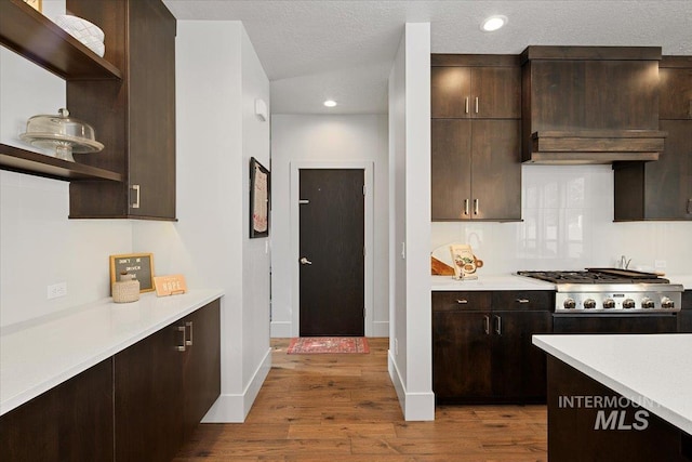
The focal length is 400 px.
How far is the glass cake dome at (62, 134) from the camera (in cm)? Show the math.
Edge pixels: (29, 117), (101, 151)
True size ~ 35.0 cm
Size in pixels = sqrt((101 - 29)**2 + (151 - 117)**2) = 80 px
Depth = focal length * true size / size in pixels = 400 * 35.0 / 80 = 175.0 cm
